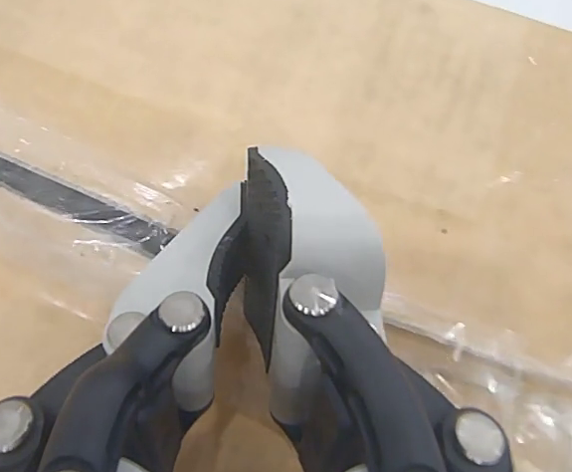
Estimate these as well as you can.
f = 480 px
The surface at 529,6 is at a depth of 124.5 centimeters.
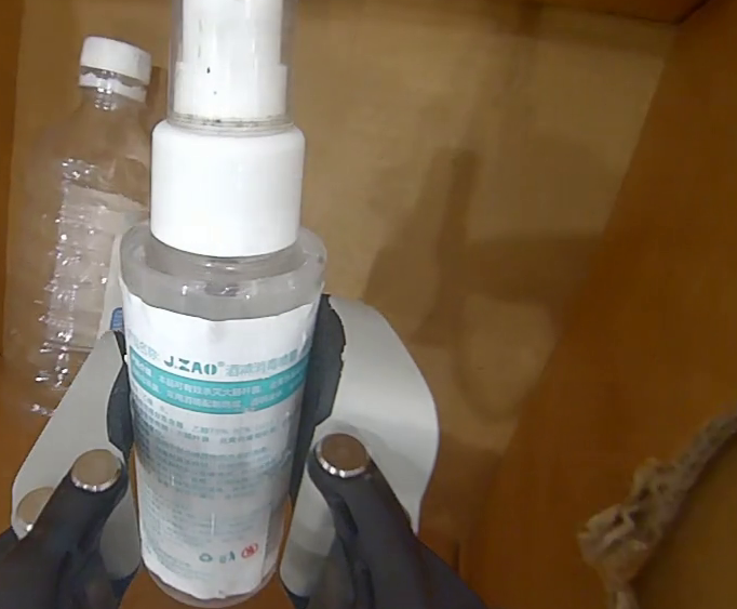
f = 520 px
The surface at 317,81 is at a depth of 22.9 centimeters.
